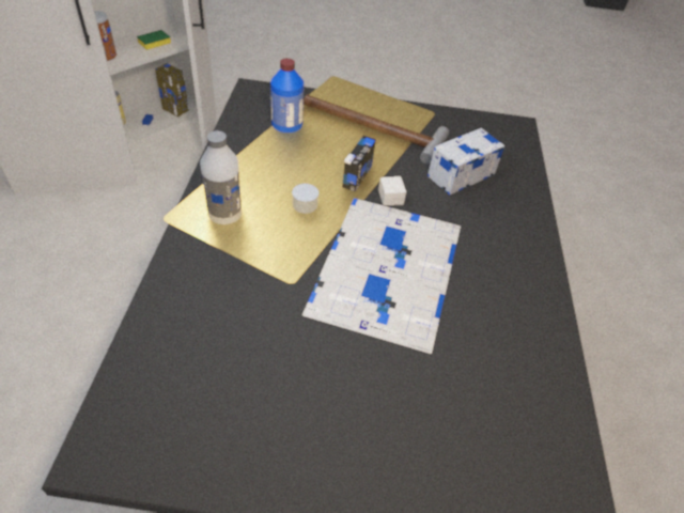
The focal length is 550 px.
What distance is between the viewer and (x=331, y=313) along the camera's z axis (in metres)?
0.885

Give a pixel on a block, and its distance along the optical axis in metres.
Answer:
(391,190), 1.051 metres

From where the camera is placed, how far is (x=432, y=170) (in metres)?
1.119

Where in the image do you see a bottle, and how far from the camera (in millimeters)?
(286, 97), 1136 millimeters

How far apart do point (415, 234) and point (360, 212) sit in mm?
113

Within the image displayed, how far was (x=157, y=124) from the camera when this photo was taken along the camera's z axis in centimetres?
218.1

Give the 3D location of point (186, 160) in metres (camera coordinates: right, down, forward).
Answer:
(-0.583, -0.359, 2.069)

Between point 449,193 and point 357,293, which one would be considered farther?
point 449,193

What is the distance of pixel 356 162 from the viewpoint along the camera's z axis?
40.88 inches

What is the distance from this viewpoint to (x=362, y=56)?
8.863ft

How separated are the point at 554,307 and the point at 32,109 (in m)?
1.578

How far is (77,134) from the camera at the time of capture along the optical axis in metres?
1.760

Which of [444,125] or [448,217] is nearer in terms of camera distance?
[448,217]

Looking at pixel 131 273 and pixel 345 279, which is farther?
pixel 131 273

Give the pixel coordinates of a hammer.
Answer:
(382,126)

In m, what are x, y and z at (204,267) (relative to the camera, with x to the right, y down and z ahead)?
(-0.231, 0.019, 0.930)

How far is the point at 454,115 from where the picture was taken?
129.6cm

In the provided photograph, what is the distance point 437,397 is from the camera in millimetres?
801

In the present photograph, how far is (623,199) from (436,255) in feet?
4.807

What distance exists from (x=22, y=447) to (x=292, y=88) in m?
1.053

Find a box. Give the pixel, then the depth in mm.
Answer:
(465, 160), 1060 mm
